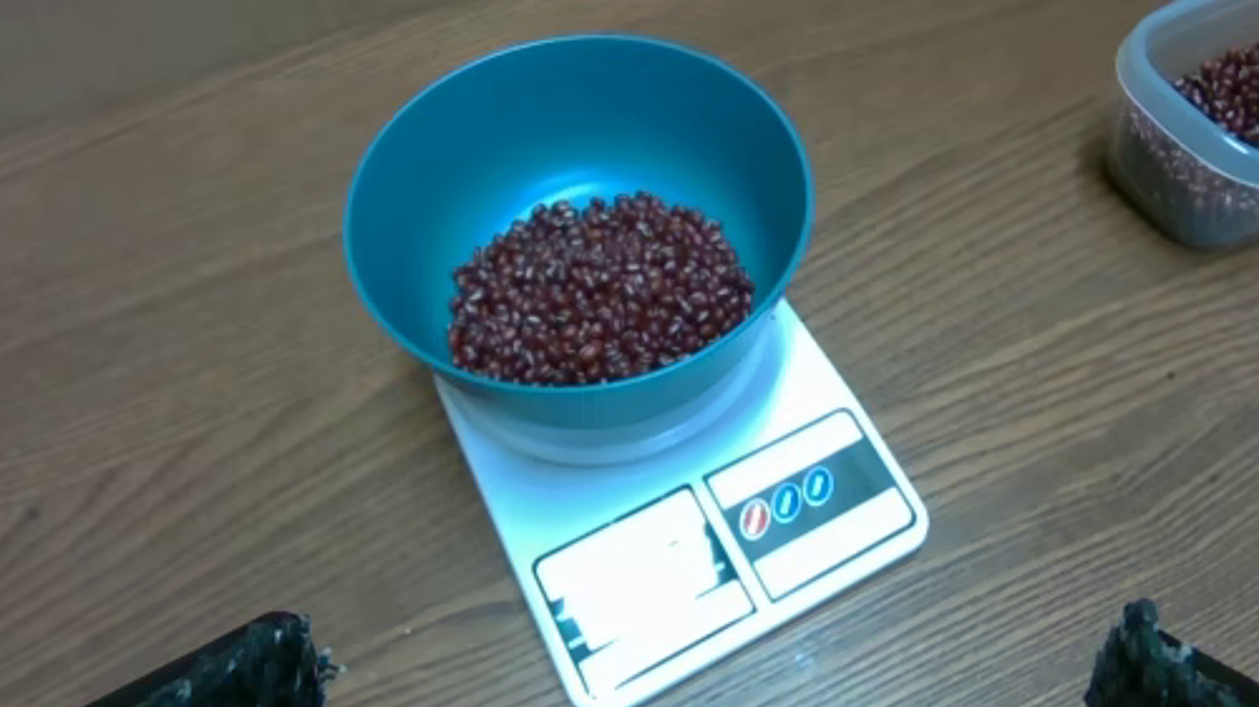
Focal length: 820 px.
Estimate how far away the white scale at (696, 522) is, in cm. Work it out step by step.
Real size ≈ 15.0 cm
Edge pixels: (510, 554), (855, 400)
Size in pixels = √((855 - 510)² + (554 - 400)²) = 378 px
Distance = focal length · real size / size in pixels = 820 · 15.0 / 378 = 32.5 cm
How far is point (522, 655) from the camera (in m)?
0.311
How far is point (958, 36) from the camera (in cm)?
49.6
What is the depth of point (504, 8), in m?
0.513
